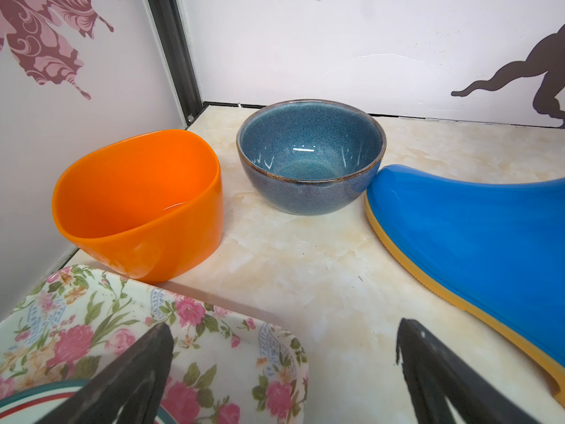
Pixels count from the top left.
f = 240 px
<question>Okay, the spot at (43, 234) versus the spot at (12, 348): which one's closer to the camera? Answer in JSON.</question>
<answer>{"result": "spot at (12, 348)"}</answer>
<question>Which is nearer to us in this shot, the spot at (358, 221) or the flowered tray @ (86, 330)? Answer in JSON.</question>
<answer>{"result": "flowered tray @ (86, 330)"}</answer>
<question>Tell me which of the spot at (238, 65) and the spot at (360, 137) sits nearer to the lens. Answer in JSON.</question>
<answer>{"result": "spot at (360, 137)"}</answer>
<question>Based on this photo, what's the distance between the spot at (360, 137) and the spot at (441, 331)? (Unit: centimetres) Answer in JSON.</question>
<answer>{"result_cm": 17.3}</answer>
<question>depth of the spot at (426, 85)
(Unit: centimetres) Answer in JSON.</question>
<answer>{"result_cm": 38.1}</answer>
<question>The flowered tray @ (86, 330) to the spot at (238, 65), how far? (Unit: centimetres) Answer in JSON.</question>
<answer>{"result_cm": 40.7}</answer>
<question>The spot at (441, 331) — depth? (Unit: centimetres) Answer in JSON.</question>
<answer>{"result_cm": 17.7}</answer>
